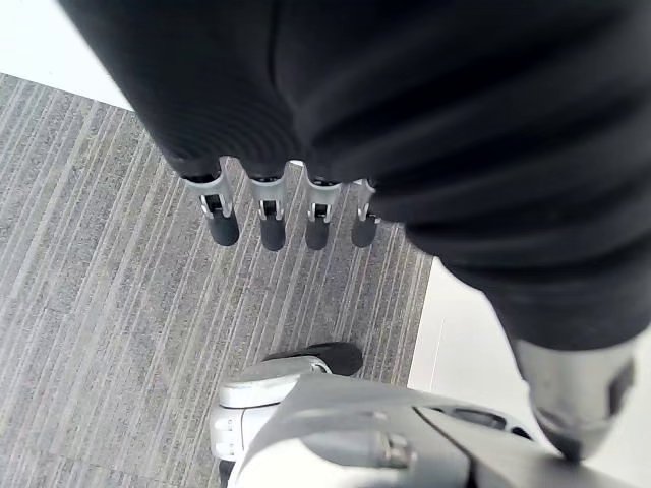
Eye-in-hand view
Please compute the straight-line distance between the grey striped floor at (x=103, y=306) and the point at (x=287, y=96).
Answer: 59.1 centimetres
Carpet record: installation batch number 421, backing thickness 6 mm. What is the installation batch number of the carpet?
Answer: The carpet's installation batch number is 421.
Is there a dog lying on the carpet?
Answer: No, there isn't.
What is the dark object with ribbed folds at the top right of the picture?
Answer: It looks like part of a black robotic hand, with a ribbed black covering and a silvery tip.
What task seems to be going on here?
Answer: No clear task can be made out, as the robot hand is just held open above the floor without gripping anything.
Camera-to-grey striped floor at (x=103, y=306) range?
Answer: 50.7 centimetres
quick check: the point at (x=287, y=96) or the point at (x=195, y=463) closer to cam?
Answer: the point at (x=287, y=96)
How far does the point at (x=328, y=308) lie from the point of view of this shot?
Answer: 56.4 centimetres
